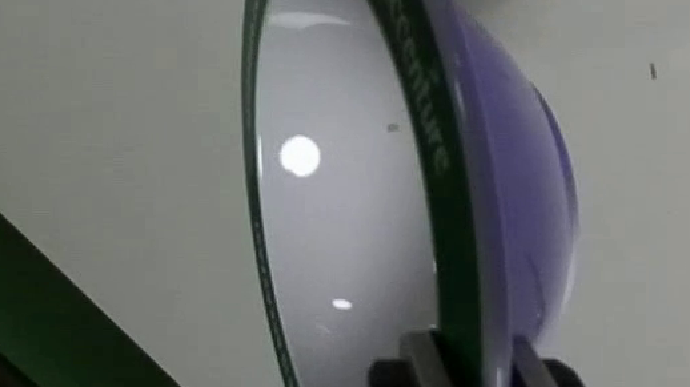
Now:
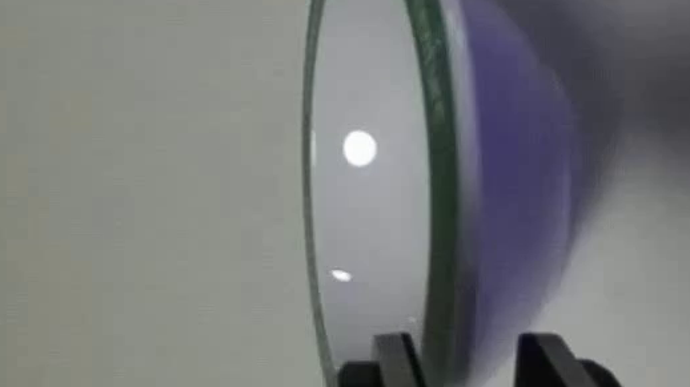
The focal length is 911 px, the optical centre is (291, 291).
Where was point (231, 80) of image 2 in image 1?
[580, 156]
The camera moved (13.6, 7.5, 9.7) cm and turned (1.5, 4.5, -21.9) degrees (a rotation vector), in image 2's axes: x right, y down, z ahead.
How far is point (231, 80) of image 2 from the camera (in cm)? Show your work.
Match in image 1: (580, 156)
Lens distortion: small
Without the rotation = (580, 156) rotated by (-1.5, -4.5, 21.9) degrees = (528, 284)
Shift in x = 528 - 231 = 297 px
Pixels from centre = 528 - 291 = 237 px
Depth = (focal length * move right - pixels from centre * move ahead) / shift = (911 * 13.6 - 237 * 9.7) / 297 = (12389.6 - 2298.9) / 297 = 10090.7 / 297 = 34.0 cm
